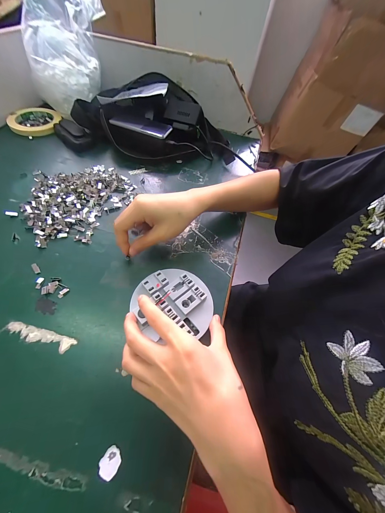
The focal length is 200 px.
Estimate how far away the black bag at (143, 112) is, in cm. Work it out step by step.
Opposite edges: (56, 134), (228, 141)
Real size ≈ 38.5 cm
Apparent size = √((228 - 56)² + (141 - 134)²) = 172 px
Depth = focal length × real size / apparent size = 200 × 38.5 / 172 = 44.8 cm
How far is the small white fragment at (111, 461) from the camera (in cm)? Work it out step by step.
Opposite edges: (119, 449), (100, 477)
Real size ≈ 3.1 cm
Apparent size = √((119 - 100)² + (477 - 449)²) = 34 px
Depth = focal length × real size / apparent size = 200 × 3.1 / 34 = 18.2 cm
